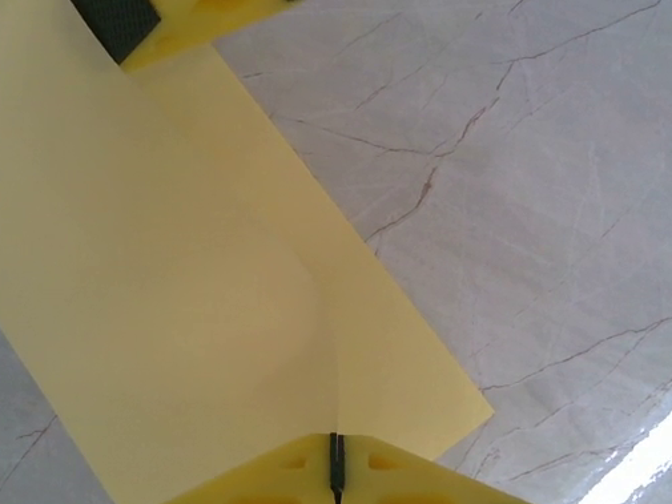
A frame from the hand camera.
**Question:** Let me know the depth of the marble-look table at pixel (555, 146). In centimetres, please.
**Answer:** 14.8 cm

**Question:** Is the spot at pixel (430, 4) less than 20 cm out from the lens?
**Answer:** Yes

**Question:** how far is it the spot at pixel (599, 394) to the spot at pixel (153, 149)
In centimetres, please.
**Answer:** 14.1 cm

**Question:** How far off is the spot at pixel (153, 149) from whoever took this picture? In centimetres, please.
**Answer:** 15.3 cm

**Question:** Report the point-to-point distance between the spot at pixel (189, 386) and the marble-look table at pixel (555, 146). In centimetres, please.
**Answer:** 12.2 cm

